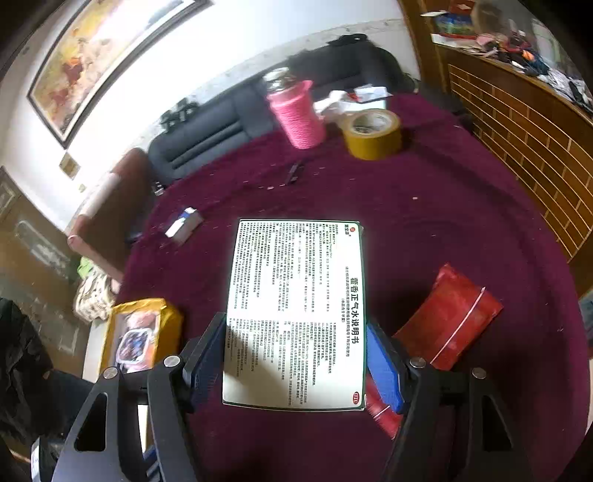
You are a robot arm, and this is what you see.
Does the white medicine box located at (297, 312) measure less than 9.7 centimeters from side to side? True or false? True.
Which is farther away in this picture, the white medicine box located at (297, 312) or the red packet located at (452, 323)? red packet
